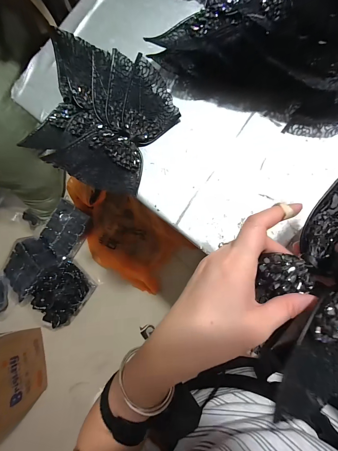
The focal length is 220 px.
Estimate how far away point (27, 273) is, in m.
0.977
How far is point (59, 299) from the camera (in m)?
0.971
